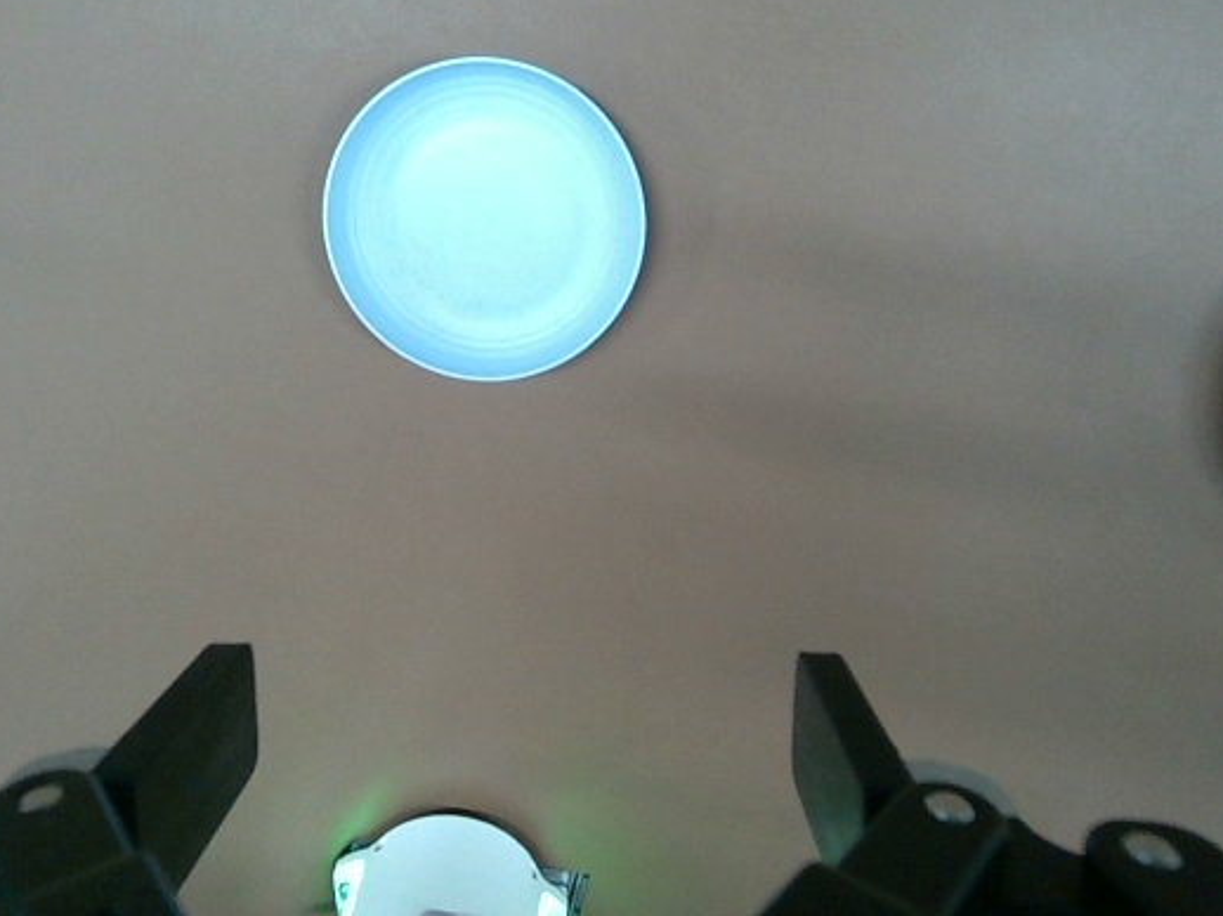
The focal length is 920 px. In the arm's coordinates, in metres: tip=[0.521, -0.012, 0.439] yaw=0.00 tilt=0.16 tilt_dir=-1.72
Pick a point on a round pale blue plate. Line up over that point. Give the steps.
Round pale blue plate: at (485, 197)
Spot straight below the gripper: (582, 289)
Gap right in the picture ~ -0.061 m
Gap up in the picture ~ 0.059 m
Picture right, in the arm's axes = (cos(yaw), sin(yaw)) = (cos(0.00), sin(0.00)) = (1.000, 0.000)
Picture up, in the arm's axes = (-sin(yaw), cos(yaw)) = (0.000, 1.000)
Move = gap right * picture right + gap up * picture up = -0.061 * (1.000, 0.000) + 0.059 * (0.000, 1.000) = (-0.061, 0.059) m
Target = tip + move = (0.521, -0.012) + (-0.061, 0.059) = (0.460, 0.047) m
Distance to move = sqrt((-0.061)**2 + 0.059**2) = 0.085 m
Lined up to begin with (within 0.02 m)? 0.085 >= 0.02, so no
